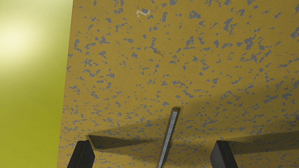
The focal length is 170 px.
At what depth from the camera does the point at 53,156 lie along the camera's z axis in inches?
5.36

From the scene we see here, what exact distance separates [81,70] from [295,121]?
0.378ft

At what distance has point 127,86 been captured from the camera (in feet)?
0.265

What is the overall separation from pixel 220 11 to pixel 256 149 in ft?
0.328

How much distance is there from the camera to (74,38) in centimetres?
6.6

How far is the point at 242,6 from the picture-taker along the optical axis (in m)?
0.055

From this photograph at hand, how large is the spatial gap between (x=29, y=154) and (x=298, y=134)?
7.61 inches

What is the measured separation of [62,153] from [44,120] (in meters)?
0.039

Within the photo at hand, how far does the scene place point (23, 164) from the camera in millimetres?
149

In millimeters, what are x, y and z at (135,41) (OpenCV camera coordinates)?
(-5, -17, 65)

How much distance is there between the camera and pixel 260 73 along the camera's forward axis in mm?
72

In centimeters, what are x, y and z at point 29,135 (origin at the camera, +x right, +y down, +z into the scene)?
(-8.6, 3.7, 11.8)

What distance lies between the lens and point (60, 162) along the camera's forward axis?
0.456 ft

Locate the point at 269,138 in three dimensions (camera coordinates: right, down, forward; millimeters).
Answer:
(74, 33, 101)

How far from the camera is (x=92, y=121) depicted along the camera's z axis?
0.100 meters

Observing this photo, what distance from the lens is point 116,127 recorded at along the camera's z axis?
0.338 feet

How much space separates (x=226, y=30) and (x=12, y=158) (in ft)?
0.619
